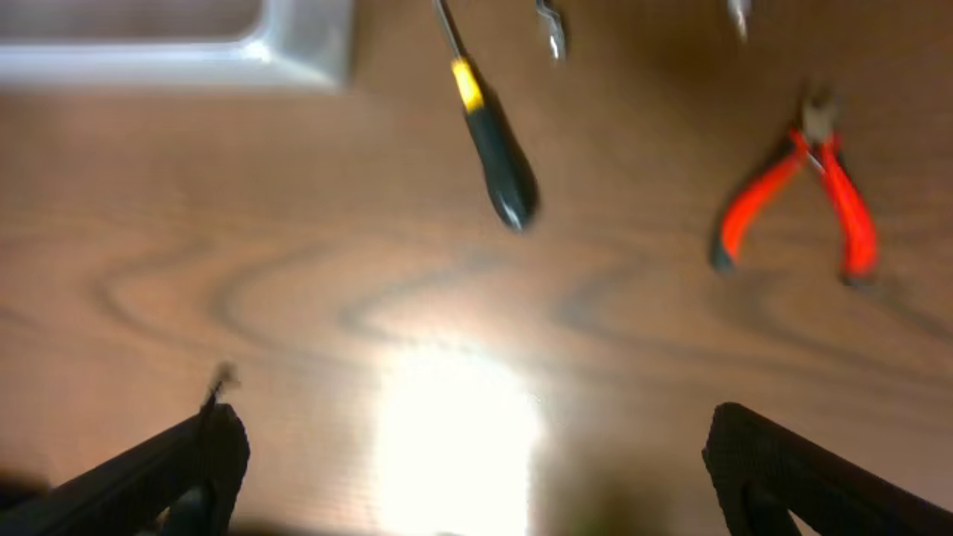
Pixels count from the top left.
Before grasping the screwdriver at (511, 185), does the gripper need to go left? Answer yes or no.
no
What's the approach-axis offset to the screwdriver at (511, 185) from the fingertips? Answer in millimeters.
195
